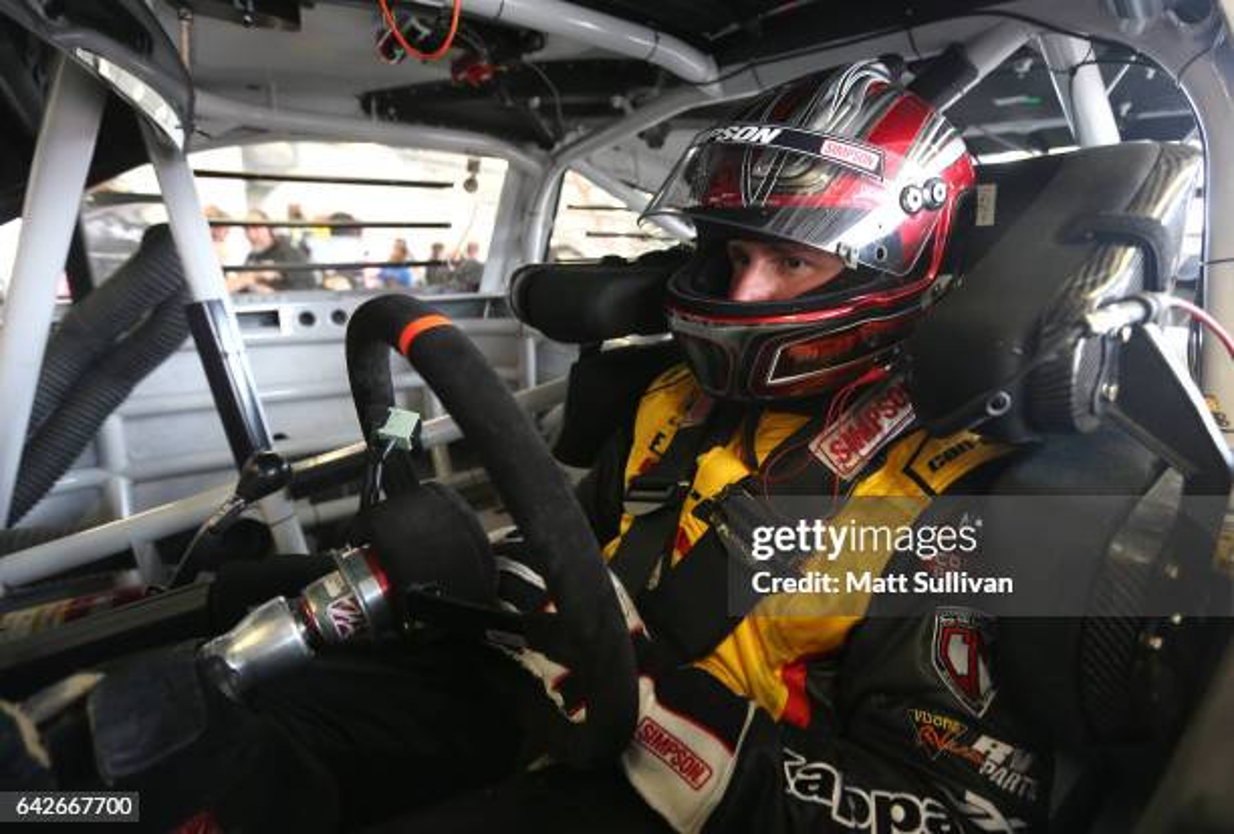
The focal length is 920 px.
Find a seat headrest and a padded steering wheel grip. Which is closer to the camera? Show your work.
Seat headrest: at (1047, 285), depth ≈ 66.5 cm
Padded steering wheel grip: at (521, 494), depth ≈ 53.3 cm
Depths: 53.3 < 66.5
Answer: padded steering wheel grip
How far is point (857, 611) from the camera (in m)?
0.79
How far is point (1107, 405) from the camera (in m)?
0.66
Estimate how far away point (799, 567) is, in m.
0.81
